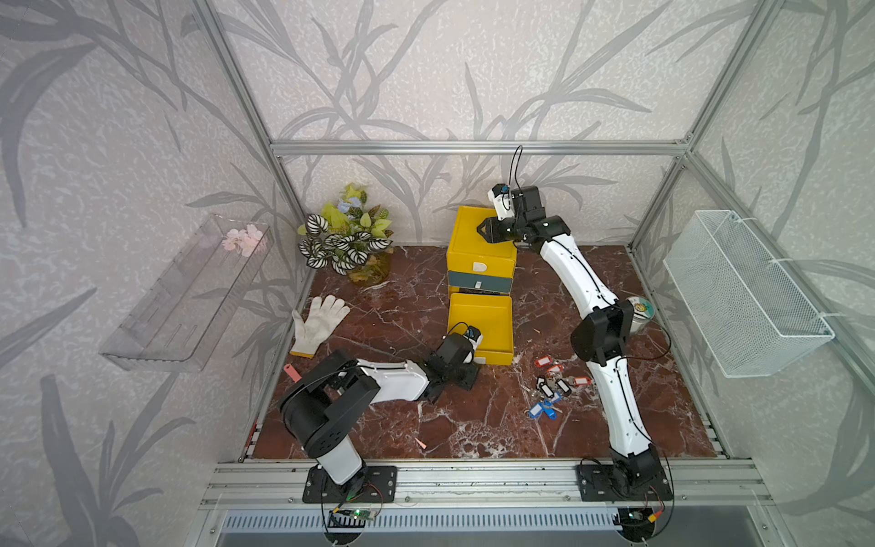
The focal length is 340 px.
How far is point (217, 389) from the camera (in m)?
0.786
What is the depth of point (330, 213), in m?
0.972
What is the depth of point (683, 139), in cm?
95.4
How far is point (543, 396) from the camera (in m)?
0.881
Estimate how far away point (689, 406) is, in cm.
86.3
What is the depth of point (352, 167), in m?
1.033
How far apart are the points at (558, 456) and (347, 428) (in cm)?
54.2
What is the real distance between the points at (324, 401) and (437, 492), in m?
0.417
